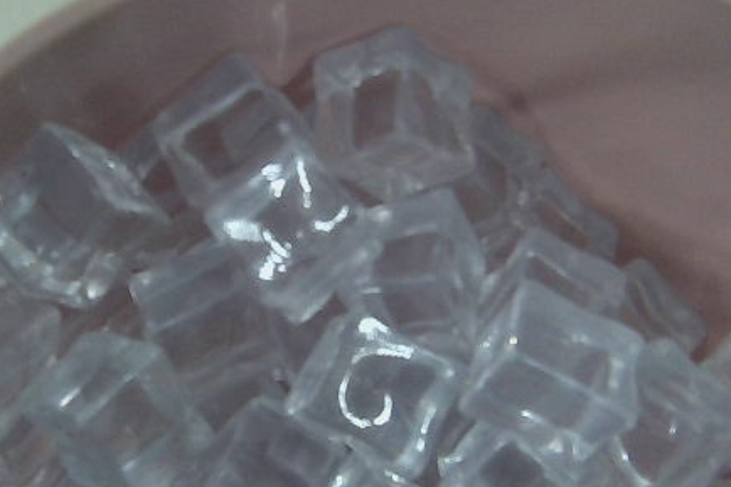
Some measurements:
Any idea how wide the ice seen at (63, 216) is in centimeters?
around 2.6 centimeters
How far into the scene is the ice seen at (63, 216), counting from the camera in centimeters?
around 13.1 centimeters
